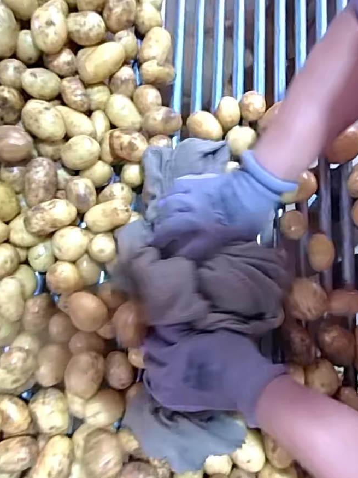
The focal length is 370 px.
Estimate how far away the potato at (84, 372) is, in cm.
41.1
